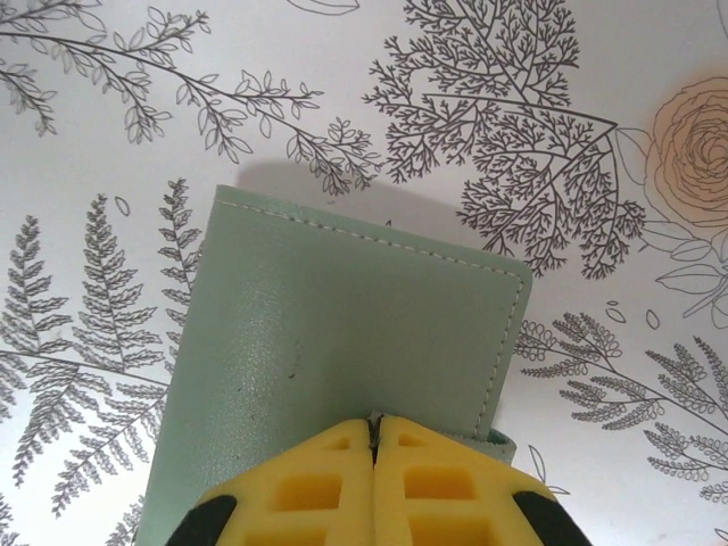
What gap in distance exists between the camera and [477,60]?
0.362ft

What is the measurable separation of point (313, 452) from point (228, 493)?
0.054 ft

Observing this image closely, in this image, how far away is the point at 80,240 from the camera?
11.0 centimetres

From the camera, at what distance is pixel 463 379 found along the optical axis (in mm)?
99

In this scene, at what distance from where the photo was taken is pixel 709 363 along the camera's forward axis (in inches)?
4.70

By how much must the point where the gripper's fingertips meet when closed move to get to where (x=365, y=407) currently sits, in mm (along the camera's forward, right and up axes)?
(5, -2, 6)

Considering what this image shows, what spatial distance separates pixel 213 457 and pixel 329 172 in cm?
7.2

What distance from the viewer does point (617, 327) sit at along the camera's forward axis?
11.7cm

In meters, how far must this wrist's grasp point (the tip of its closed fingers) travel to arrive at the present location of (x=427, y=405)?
0.015

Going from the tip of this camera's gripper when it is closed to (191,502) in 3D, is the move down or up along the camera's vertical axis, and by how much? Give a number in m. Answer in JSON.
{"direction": "down", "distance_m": 0.017}

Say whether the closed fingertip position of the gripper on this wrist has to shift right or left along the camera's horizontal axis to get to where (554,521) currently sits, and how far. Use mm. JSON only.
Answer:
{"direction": "right", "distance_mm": 23}

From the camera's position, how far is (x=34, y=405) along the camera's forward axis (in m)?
0.112

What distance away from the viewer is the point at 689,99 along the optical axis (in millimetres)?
113

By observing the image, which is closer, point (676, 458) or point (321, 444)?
point (321, 444)

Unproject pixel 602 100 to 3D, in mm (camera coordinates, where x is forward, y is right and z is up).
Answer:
(112, 60, 44)

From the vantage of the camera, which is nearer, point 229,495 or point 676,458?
point 229,495

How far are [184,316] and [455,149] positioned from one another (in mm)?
80

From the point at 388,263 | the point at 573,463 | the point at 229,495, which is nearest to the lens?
the point at 229,495

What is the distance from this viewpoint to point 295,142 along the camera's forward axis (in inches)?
4.33

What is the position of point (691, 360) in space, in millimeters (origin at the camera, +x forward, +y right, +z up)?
(119, 88, -24)

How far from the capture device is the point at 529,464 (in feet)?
0.392

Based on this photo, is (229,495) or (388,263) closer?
(229,495)

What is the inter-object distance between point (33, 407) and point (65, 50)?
0.089 meters

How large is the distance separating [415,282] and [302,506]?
49 millimetres

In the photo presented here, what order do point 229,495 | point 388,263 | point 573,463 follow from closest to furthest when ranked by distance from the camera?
point 229,495 → point 388,263 → point 573,463

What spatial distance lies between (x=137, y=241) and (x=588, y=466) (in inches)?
5.24

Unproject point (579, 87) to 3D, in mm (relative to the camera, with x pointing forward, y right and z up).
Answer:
(112, 54, 47)
